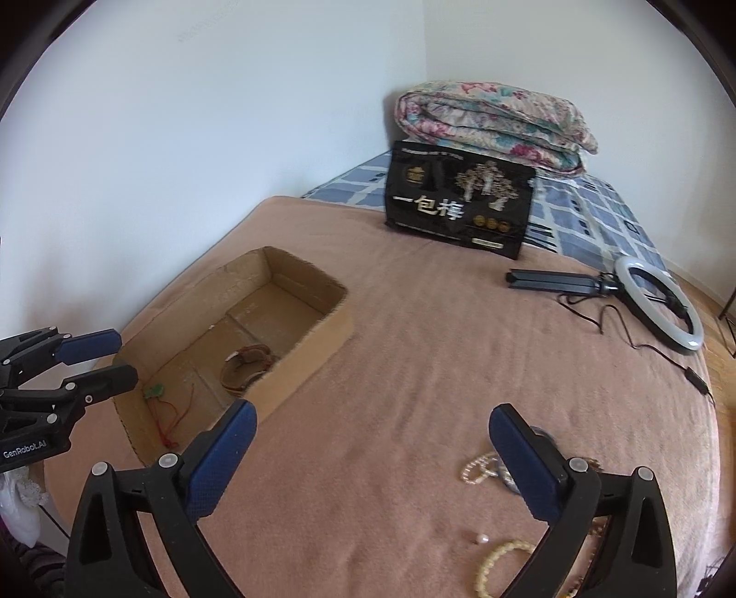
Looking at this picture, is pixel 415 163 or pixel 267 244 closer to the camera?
pixel 415 163

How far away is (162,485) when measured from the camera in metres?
0.051

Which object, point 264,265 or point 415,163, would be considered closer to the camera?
point 264,265

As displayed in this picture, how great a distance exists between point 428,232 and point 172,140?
47.6cm

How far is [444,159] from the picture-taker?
37.6 cm

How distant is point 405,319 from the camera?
33.1cm

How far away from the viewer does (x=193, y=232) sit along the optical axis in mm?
441

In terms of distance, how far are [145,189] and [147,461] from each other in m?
0.411

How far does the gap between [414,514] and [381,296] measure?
0.254 meters

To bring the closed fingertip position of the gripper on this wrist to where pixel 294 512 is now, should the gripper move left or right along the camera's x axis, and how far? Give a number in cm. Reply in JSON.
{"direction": "left", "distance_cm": 6.3}

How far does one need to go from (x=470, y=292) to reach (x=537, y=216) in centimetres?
39.4

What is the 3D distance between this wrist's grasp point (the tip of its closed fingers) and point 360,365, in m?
0.161

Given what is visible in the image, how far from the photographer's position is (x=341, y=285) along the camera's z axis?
0.280 metres

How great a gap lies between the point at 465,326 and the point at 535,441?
0.254 m

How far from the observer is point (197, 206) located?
42.8 centimetres

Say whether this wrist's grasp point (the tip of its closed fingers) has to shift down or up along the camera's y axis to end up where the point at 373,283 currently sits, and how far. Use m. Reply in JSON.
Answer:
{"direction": "up", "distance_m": 0.085}

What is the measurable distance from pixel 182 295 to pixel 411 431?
0.976 feet

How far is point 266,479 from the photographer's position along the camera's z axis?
0.685 feet

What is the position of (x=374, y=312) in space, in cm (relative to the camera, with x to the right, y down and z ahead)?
(0.5, -0.9, 34.2)

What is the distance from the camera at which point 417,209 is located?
42.2 cm

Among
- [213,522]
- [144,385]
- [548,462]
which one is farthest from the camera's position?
[144,385]

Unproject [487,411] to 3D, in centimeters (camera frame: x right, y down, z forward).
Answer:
(11.2, 8.7, 24.4)

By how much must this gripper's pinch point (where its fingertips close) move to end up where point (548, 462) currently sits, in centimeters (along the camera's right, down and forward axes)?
(5.2, 0.6, -6.5)

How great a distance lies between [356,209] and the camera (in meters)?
0.527

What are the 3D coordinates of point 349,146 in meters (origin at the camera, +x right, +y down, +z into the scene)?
(-0.065, -0.545, 0.768)

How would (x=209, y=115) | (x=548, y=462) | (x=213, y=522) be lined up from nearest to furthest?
(x=548, y=462) → (x=213, y=522) → (x=209, y=115)

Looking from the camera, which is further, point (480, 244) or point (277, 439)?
point (480, 244)
